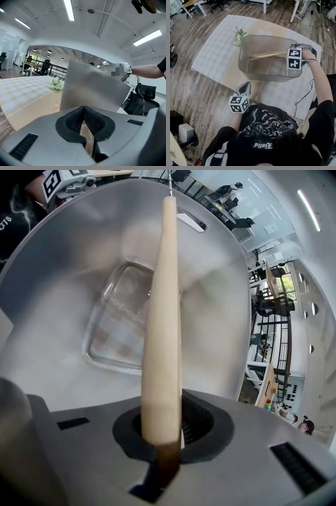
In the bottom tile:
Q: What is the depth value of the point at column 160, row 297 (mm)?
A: 76 millimetres
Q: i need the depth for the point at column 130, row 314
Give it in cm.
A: 26.6 centimetres
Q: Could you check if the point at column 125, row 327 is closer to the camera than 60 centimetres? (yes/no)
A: Yes
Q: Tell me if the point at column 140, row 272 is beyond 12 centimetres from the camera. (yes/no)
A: Yes
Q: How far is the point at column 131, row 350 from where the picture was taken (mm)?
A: 263 millimetres
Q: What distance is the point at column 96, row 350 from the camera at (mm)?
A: 231 millimetres
